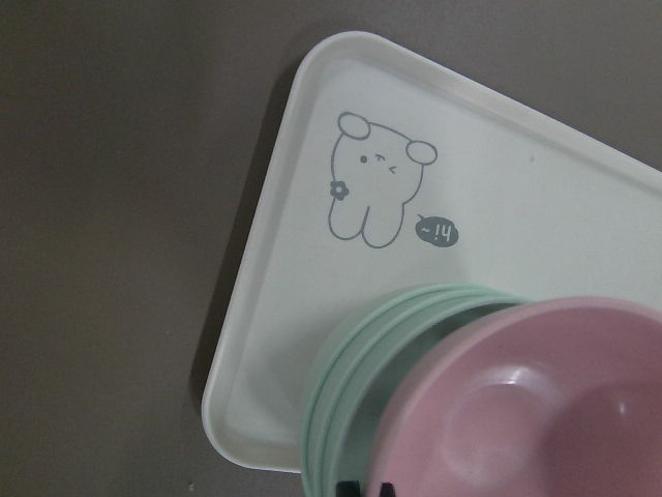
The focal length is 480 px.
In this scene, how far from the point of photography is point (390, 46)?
23.8cm

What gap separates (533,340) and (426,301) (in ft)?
0.210

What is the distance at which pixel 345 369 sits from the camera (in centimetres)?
23.0

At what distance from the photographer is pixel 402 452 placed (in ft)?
0.646

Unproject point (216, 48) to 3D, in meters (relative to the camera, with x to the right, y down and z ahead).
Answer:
(-0.053, -0.093, 0.221)

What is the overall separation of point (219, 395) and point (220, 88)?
0.147 m

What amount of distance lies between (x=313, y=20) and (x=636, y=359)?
212 mm

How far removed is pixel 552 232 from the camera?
0.298m

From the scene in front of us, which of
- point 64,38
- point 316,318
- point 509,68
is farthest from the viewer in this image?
point 509,68

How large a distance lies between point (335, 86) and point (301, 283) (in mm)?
100

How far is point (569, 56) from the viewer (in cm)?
28.7

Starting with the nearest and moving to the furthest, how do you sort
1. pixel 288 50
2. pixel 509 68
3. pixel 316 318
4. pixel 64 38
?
pixel 64 38, pixel 288 50, pixel 316 318, pixel 509 68

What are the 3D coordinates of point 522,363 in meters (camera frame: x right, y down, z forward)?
(0.085, 0.050, 0.214)

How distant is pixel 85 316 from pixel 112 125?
8.6 centimetres

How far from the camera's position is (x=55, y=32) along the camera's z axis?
20.0 centimetres

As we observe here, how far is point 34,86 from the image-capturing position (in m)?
0.200

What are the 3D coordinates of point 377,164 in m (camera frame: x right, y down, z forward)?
(0.024, -0.046, 0.253)

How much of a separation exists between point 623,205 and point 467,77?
0.466 ft

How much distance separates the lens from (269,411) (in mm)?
251

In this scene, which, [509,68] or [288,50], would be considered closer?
[288,50]

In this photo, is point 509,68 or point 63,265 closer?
point 63,265

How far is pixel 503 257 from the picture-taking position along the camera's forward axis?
0.288 m

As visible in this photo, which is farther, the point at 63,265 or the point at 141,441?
the point at 141,441
